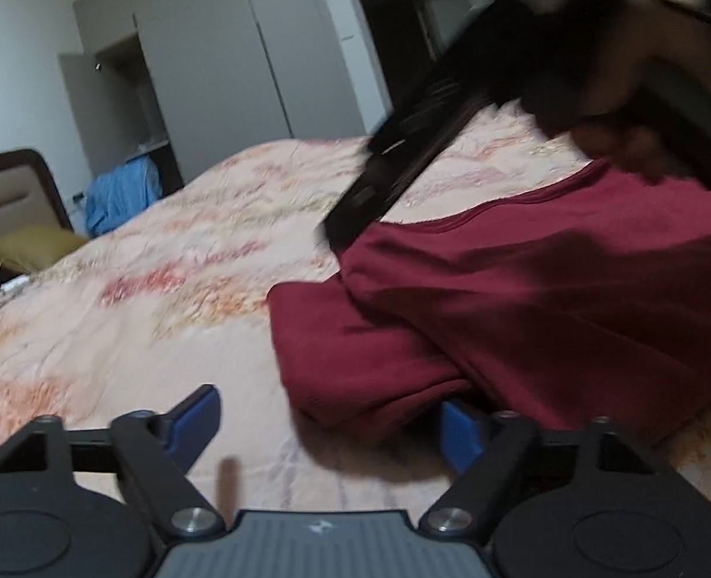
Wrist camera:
Question: Which is nearest the camera out of the spot at [306, 27] and the dark doorway at [394, 33]?
Answer: the spot at [306, 27]

Question: Let me know how far beyond the spot at [530, 444] the spot at [473, 203] sits along the viewing direction. No need to be exact.
Answer: about 36 centimeters

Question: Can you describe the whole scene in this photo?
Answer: A dark red garment or cloth lies partly folded on a pale, floral-patterned bed, with a gripper with blue pads at the bottom of the view. A hand at the upper right holds a dark tool whose tip touches the fabric. Grey cabinets, one with an open door, stand in the background.

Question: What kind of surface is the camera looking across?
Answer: A bed with a patterned cover

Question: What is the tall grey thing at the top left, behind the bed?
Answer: It is a grey cabinet or wardrobe with one door open.

Question: If I drew a straight line from the spot at [270, 13] to the blue cloth at [124, 192], how long would it be? No need to be exact.
Answer: about 153 centimeters

Question: Find the depth of the blue cloth at [124, 192]. No need to be exact.
Answer: about 233 centimeters

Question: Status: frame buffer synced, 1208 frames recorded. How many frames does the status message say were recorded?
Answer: The status message says 1208 frames were recorded.

